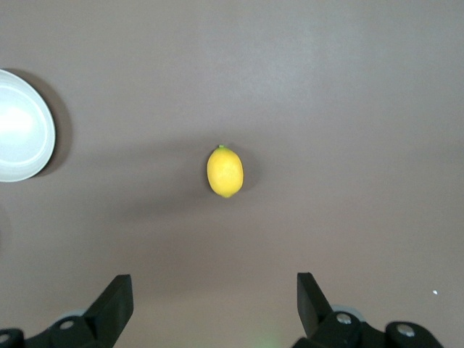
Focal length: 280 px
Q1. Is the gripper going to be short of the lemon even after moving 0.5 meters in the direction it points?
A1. No

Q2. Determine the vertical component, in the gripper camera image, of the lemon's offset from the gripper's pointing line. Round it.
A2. 0.03 meters up

